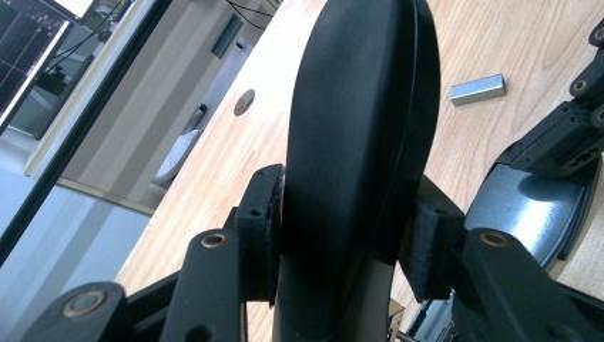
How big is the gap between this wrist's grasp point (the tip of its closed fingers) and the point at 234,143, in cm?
36.5

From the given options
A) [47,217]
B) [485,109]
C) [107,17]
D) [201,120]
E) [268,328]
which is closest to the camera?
[485,109]

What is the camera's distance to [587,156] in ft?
0.490

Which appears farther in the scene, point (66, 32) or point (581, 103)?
point (66, 32)

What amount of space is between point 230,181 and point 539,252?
341mm

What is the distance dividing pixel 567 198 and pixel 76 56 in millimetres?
1988

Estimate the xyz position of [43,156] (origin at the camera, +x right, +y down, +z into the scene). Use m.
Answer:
(-0.972, -0.054, 1.149)

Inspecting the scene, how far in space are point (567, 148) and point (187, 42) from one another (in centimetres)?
152.8

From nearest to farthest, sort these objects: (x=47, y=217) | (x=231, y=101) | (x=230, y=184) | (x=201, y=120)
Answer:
(x=230, y=184) → (x=231, y=101) → (x=47, y=217) → (x=201, y=120)

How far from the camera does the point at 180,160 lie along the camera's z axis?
193.9 cm

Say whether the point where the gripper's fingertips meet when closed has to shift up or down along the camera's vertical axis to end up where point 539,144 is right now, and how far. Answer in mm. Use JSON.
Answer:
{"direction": "up", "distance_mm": 20}

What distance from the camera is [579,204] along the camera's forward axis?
0.156 meters

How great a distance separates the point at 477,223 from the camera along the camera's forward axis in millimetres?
182

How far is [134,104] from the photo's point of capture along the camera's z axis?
1340 mm

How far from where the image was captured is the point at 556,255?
15.5 centimetres

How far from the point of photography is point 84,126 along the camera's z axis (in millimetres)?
969

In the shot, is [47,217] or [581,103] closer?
[581,103]

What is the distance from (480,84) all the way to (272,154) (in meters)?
0.231

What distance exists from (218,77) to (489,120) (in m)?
2.291

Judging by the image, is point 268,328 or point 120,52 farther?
point 120,52

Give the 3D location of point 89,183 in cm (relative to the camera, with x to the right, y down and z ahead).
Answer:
(-89.8, 5.3, 129.0)

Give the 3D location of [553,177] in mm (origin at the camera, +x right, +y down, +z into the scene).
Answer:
(132, 4, 162)

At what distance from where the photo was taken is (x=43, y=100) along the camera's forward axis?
1.664 m

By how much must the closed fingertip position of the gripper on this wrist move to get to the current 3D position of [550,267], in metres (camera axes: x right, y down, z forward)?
(0.117, 0.042, 0.043)

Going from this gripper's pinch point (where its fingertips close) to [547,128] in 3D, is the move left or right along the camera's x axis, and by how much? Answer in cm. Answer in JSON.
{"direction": "right", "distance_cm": 10.8}

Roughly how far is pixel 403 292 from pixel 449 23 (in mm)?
239

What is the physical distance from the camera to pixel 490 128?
21.5 centimetres
